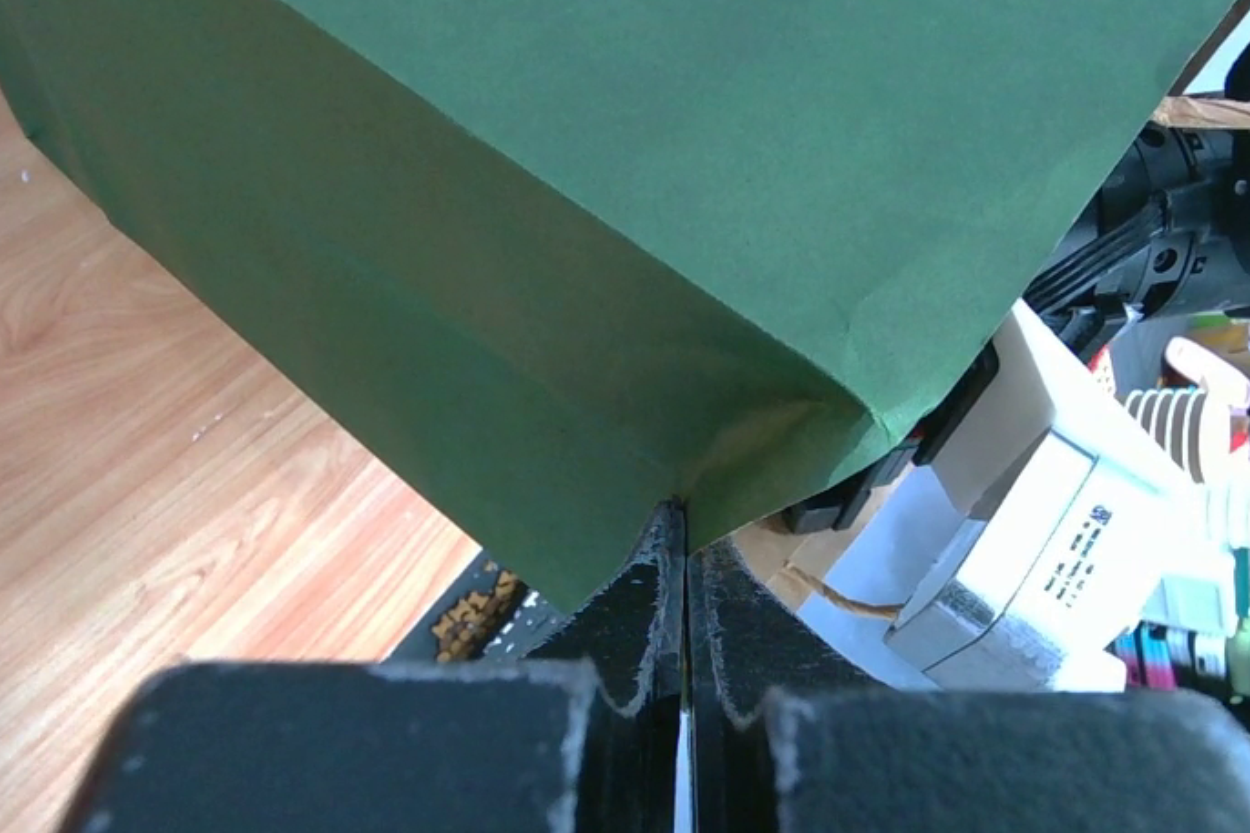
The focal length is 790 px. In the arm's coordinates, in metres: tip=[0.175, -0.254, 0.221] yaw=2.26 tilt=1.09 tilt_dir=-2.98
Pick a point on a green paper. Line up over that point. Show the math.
Green paper: at (624, 226)
Going straight down, the gripper lands at: (301, 456)
Gap right in the picture ≈ -0.033 m, ignoring height (the point only appears right of the landing spot because of the viewpoint)
Gap up in the picture ≈ 0.045 m
Picture right, in the arm's axes = (cos(yaw), sin(yaw)) = (cos(2.26), sin(2.26)) = (-0.636, 0.772)
Picture up, in the arm's axes = (-sin(yaw), cos(yaw)) = (-0.772, -0.636)
Move = gap right × picture right + gap up × picture up = -0.033 × (-0.636, 0.772) + 0.045 × (-0.772, -0.636) = (-0.014, -0.054) m
Goal = tip + move = (0.175, -0.254) + (-0.014, -0.054) = (0.161, -0.308) m
Distance to move = √((-0.014)² + (-0.054)²) = 0.056 m
Already lined up (within 0.02 m)? 0.056 ≥ 0.02, so no
